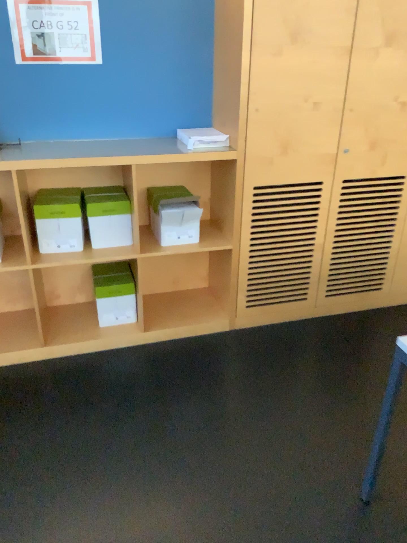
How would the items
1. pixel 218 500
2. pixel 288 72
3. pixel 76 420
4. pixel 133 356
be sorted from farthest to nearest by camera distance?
pixel 133 356 > pixel 288 72 > pixel 76 420 > pixel 218 500

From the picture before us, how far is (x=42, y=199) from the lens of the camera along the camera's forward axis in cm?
232

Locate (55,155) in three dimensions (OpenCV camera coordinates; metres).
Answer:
(-0.74, -0.55, 2.27)

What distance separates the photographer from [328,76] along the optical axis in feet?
7.48

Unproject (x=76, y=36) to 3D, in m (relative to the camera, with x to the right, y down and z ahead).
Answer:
(-0.63, -1.15, 2.28)

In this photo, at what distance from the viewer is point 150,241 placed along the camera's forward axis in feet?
8.67

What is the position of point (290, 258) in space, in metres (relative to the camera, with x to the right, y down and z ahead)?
(0.52, -0.04, 2.69)

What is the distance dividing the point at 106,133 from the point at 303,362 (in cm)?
166

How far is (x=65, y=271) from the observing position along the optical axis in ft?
9.21

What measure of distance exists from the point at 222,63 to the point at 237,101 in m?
0.39

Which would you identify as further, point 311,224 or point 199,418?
point 311,224

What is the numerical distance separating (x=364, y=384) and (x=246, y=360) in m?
0.62

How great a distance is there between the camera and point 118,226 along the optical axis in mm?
2443

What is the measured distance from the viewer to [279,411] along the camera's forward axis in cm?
213

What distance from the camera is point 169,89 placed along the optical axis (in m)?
2.51

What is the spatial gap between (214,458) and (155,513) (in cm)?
33

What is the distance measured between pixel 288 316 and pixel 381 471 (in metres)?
1.13

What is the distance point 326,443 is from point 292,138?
4.89 feet

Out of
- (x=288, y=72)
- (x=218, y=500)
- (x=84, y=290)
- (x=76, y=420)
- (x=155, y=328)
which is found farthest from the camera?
(x=84, y=290)

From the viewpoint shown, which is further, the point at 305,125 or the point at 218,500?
the point at 305,125

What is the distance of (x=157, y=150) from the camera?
249 cm

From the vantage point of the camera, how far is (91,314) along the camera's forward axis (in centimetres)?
278

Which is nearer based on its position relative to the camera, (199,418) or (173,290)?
(199,418)
